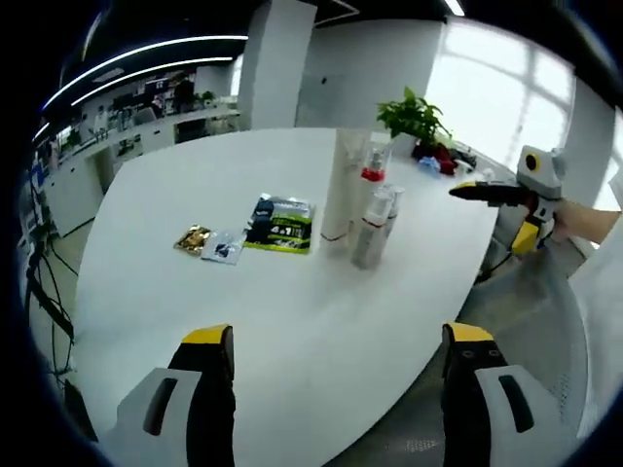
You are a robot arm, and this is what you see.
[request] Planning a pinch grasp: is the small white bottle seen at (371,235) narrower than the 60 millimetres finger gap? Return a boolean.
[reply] true
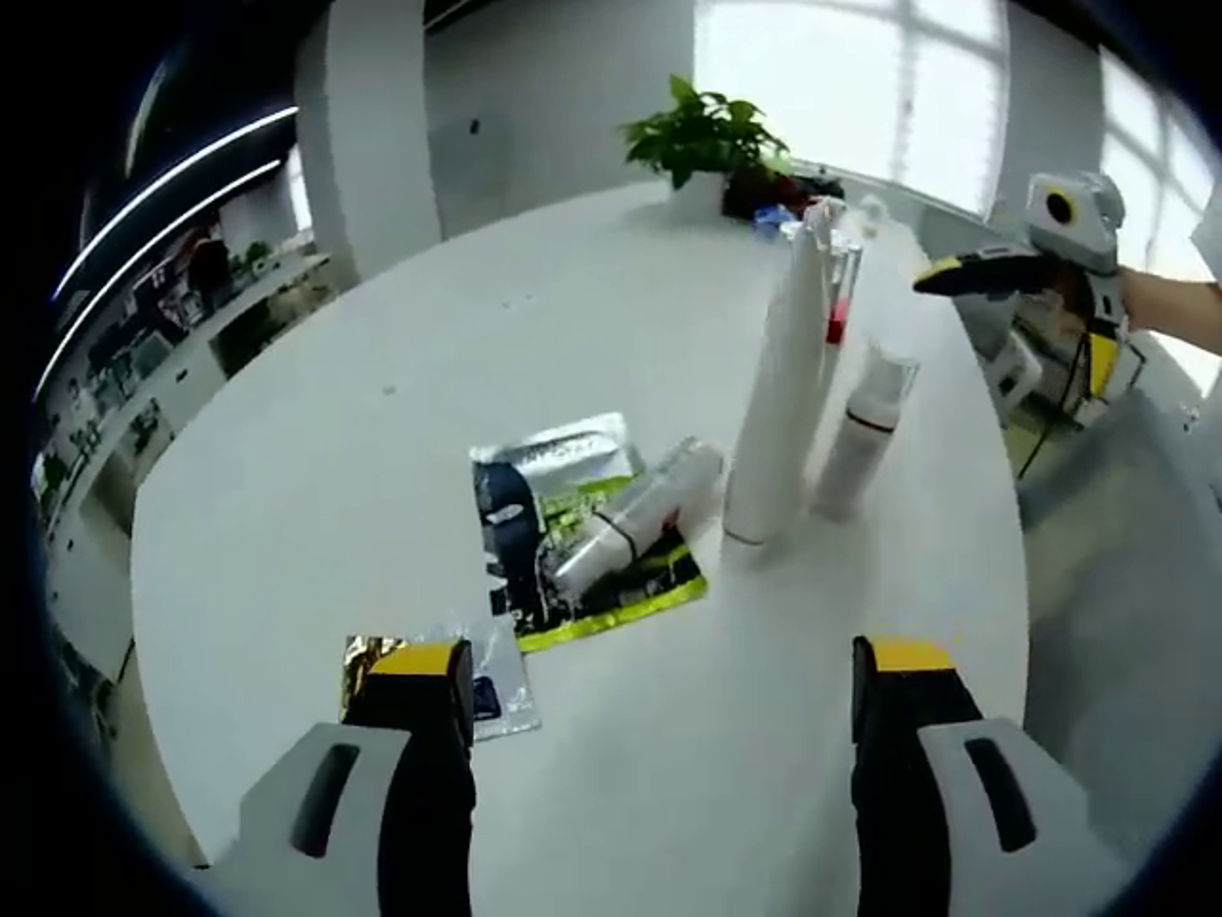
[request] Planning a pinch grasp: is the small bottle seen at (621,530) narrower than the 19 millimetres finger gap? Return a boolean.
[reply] false
